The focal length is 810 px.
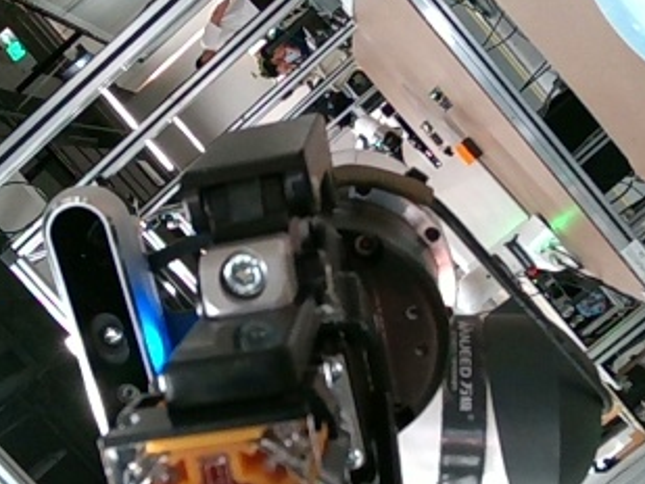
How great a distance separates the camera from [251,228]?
18.4 centimetres

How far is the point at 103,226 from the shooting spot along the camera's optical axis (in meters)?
0.206

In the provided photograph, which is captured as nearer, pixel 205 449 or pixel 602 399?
pixel 205 449

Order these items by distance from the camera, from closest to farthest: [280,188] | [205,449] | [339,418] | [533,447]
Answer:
[205,449], [339,418], [280,188], [533,447]

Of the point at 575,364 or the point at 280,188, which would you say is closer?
the point at 280,188

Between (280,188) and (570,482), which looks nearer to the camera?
(280,188)

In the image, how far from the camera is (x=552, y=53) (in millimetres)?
1306

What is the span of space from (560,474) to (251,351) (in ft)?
0.950

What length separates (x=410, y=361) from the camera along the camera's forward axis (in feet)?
1.056

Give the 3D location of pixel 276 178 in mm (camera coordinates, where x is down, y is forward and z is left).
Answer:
(-15, 190, 11)

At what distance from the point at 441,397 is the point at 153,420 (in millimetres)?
271

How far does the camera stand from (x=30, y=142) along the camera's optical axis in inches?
53.33

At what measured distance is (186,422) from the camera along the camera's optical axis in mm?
131

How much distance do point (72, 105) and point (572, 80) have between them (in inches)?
32.23

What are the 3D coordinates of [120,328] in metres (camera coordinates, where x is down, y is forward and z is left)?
(0.022, 0.205, 0.051)

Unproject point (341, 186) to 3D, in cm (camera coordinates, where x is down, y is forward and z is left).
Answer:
(-2.3, 34.7, -0.8)

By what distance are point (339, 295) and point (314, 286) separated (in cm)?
3.3

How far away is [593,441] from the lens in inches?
15.17

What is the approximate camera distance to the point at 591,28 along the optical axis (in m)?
1.062

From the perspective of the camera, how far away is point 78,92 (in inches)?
52.62

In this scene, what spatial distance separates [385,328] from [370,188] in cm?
6.3

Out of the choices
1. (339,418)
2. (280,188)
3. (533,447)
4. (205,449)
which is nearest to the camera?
(205,449)

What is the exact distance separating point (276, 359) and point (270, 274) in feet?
0.105
